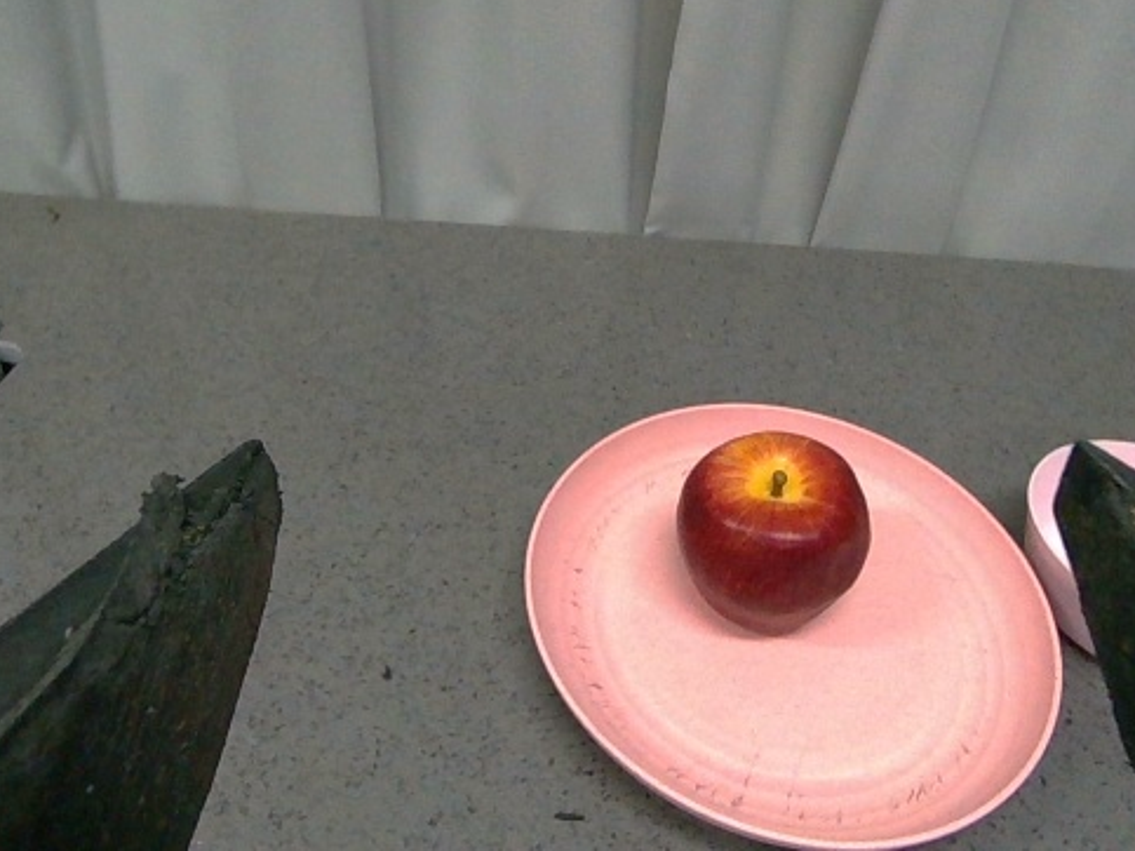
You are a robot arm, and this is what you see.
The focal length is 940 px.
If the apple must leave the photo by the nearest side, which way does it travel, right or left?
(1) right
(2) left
(1)
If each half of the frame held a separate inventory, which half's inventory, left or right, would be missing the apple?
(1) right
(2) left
(2)
